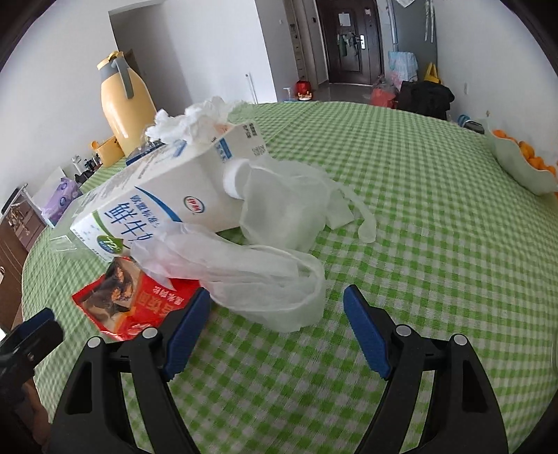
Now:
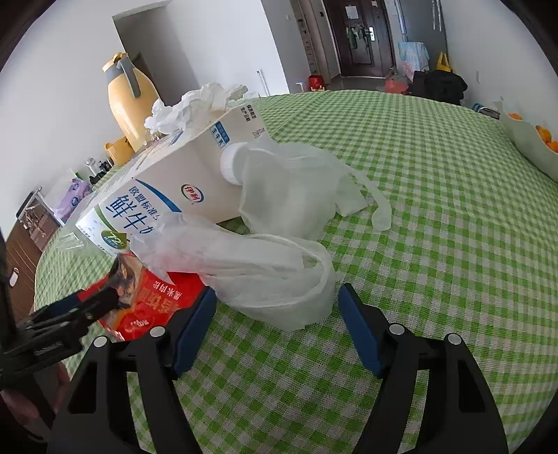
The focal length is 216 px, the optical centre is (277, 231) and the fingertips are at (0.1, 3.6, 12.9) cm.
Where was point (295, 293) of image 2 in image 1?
[292, 300]
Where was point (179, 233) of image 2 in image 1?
[182, 242]
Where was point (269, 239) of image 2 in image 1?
[268, 251]
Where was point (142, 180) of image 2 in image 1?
[145, 190]
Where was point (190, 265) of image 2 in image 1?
[193, 273]
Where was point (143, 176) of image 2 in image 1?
[147, 186]
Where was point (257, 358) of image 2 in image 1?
[257, 357]
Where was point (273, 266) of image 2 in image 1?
[272, 275]
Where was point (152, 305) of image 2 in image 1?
[153, 309]
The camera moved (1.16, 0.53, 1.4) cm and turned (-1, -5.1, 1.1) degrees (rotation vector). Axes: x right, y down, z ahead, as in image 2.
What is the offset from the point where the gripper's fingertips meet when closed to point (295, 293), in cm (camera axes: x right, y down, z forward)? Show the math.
Match in image 1: (292, 300)
Lens distortion: small
With the camera's turn undone = (292, 300) rotated by (1, 5.1, -1.1) degrees = (313, 296)
Disparity in x = 313 - 295 = 18 px
Pixels from centre = 313 - 277 = 36 px
Depth = (focal length * move right - pixels from centre * move ahead) / disparity = (216 * 1.16 - 36 * 1.4) / 18 = (250.56 - 50.4) / 18 = 200.16 / 18 = 11.1 cm
Right of the camera = (x - centre x) * depth / focal length = (295 - 277) * 11.1 / 216 = 0.9 cm
Down from the camera = (y - centre y) * depth / focal length = (293 - 231) * 11.1 / 216 = 3.2 cm
From the fingertips = (right, down, depth) - fingertips = (0.9, 3.2, 11.1) - (0.1, 3.6, 12.9) = (0.8, -0.4, -1.8) cm
Between the fingers? yes
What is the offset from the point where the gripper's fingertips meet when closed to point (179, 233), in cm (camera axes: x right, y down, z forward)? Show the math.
Match in image 1: (182, 242)
Lens distortion: small
With the camera's turn undone = (182, 242) rotated by (1, 5.1, -1.1) degrees = (204, 239)
Disparity in x = 204 - 179 = 25 px
Pixels from centre = 204 - 277 = -73 px
Depth = (focal length * move right - pixels from centre * move ahead) / disparity = (216 * 1.16 - (-73) * 1.4) / 25 = (250.56 - (-102.2)) / 25 = 352.76 / 25 = 14.1 cm
Right of the camera: about -6.9 cm
Down from the camera: about 0.1 cm
From the fingertips = (right, down, depth) - fingertips = (-6.9, 0.1, 14.1) - (0.1, 3.6, 12.9) = (-7.0, -3.5, 1.2) cm
Between the fingers? no
